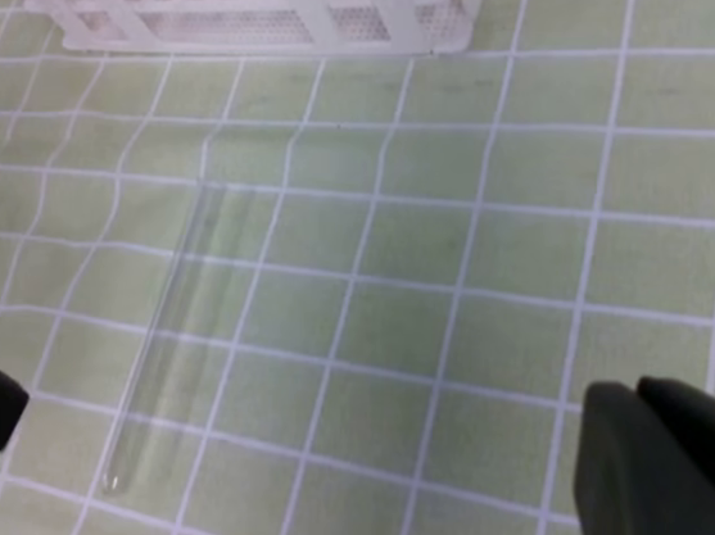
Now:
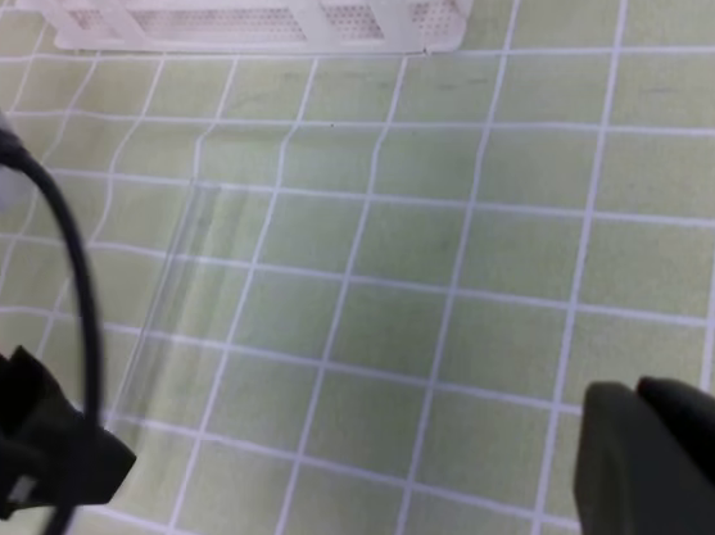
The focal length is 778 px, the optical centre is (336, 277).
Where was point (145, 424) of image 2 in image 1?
[152, 422]
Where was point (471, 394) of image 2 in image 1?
[477, 393]
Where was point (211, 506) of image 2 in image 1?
[217, 503]
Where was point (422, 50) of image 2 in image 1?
[429, 52]
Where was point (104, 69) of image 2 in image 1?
[112, 70]
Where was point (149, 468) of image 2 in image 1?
[156, 466]
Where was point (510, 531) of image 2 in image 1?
[516, 530]
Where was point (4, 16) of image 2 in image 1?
[12, 17]
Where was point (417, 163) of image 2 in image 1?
[424, 164]
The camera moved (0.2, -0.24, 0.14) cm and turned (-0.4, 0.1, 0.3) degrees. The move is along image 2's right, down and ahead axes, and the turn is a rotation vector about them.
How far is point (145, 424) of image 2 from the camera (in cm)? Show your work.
Same point in image 1: (152, 422)
Lens distortion: small
Without the rotation = (152, 422) rotated by (0.4, -0.1, -0.3) degrees = (152, 417)
Parallax in x = 152 - 145 = 7 px, too small to triangulate
Depth: about 34.3 cm
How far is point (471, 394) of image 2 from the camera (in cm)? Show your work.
Same point in image 1: (477, 393)
Lens distortion: small
Without the rotation = (477, 393) rotated by (0.4, -0.1, -0.3) degrees = (476, 387)
Parallax in y = 387 - 394 = -7 px, too small to triangulate
Depth: about 29.7 cm
